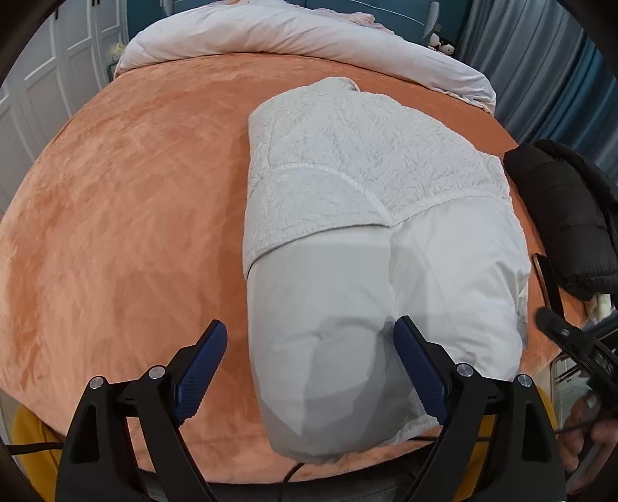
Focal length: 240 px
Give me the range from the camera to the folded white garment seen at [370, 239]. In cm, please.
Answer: 12.7 cm
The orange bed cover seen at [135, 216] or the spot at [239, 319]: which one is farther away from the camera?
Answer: The orange bed cover seen at [135, 216]
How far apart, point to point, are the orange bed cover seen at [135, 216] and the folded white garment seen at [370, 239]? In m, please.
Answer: 0.272 m
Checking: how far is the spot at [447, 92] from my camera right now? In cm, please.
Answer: 73.2 cm
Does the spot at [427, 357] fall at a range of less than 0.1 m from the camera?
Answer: Yes
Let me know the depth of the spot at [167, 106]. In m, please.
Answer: 0.372 m
